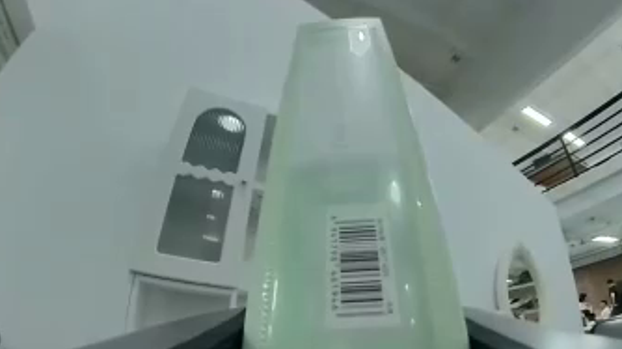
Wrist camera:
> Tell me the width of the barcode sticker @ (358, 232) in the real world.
2.1cm
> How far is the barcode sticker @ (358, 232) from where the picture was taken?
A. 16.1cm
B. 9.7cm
B. 9.7cm
